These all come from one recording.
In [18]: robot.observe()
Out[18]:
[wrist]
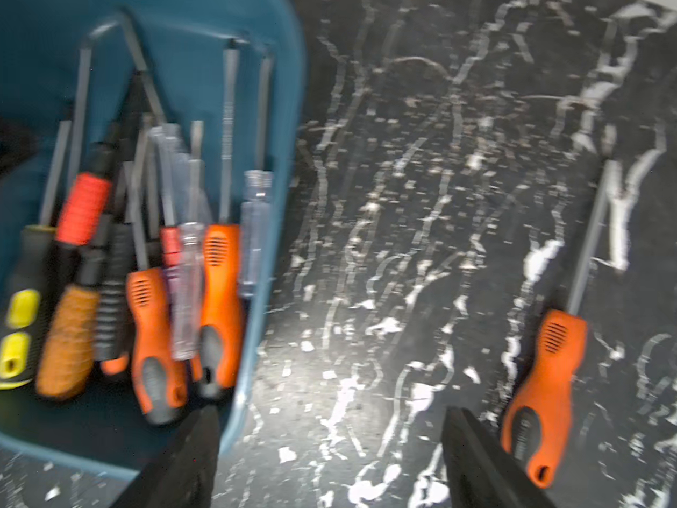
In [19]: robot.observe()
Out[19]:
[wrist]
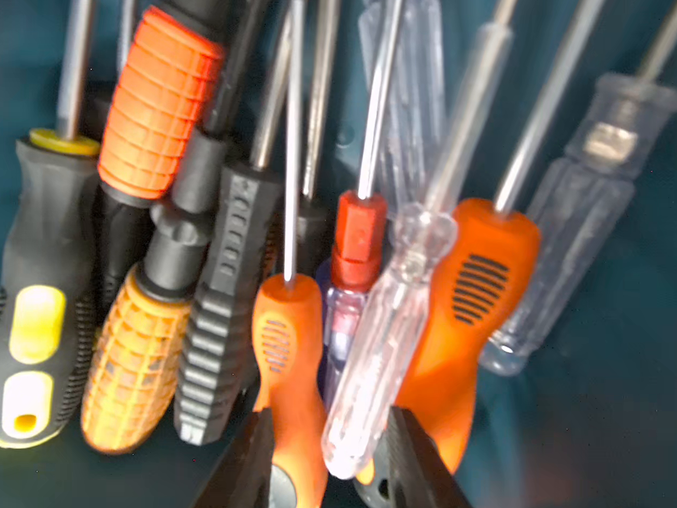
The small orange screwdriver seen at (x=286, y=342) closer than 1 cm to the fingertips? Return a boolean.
false
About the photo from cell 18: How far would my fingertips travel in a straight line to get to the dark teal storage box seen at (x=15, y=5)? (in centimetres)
about 24.4 cm
